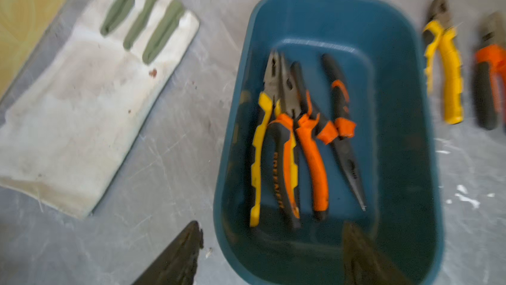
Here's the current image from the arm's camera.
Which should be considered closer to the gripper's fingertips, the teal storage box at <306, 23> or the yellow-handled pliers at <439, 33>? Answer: The teal storage box
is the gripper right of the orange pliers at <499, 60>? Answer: Nope
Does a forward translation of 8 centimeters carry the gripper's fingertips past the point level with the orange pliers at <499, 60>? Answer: Nope
